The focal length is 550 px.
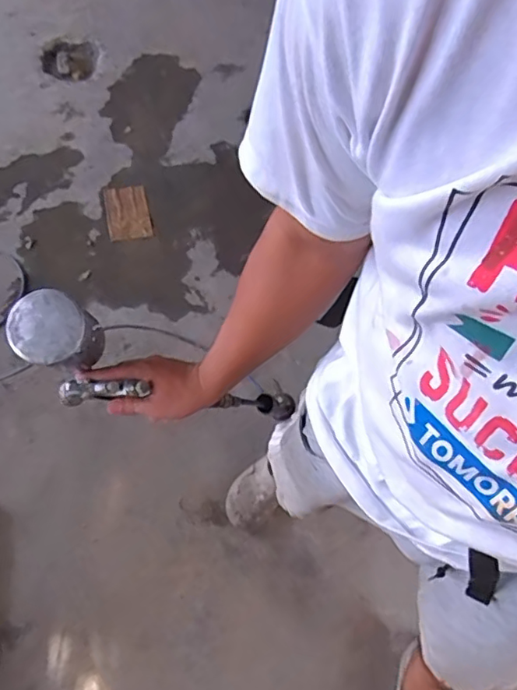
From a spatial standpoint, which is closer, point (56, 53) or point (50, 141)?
point (50, 141)

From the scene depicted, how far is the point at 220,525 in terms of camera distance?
4.386 feet

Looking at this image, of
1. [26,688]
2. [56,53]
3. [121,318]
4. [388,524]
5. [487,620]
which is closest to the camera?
[388,524]

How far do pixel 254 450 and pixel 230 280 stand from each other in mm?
560

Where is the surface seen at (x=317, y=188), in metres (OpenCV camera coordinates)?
(0.040, -0.106, 0.373)

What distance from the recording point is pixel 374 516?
0.53 meters

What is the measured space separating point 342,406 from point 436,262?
0.27 m

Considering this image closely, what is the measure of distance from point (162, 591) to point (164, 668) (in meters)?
0.15

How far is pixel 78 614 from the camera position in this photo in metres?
1.23

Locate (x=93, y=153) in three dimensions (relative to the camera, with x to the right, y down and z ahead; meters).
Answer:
(-0.604, -0.704, 2.018)

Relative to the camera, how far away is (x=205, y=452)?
1.42m

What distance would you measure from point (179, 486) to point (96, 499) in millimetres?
208

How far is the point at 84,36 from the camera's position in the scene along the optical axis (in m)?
2.42

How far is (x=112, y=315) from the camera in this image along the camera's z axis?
1598mm

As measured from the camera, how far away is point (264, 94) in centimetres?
35.8

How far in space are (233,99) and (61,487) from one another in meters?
1.60

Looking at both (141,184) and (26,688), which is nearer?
(26,688)

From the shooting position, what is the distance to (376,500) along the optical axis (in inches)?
21.07

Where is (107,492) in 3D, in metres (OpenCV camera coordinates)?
(-0.377, 0.370, 1.378)

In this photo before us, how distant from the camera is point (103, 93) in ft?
7.18

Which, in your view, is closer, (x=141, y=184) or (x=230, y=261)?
(x=230, y=261)

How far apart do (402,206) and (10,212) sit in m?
1.82

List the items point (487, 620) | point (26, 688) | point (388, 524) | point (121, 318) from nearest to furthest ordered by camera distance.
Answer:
1. point (388, 524)
2. point (487, 620)
3. point (26, 688)
4. point (121, 318)
